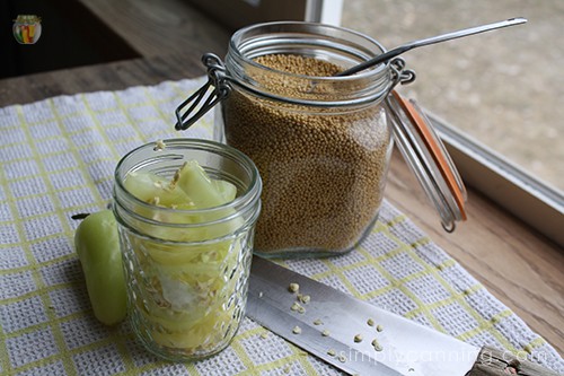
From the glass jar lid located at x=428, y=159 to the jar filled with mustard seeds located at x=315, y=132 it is 0.086 m.
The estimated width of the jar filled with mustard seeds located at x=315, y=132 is 0.103 m.
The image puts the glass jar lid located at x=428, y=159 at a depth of 0.600 m.
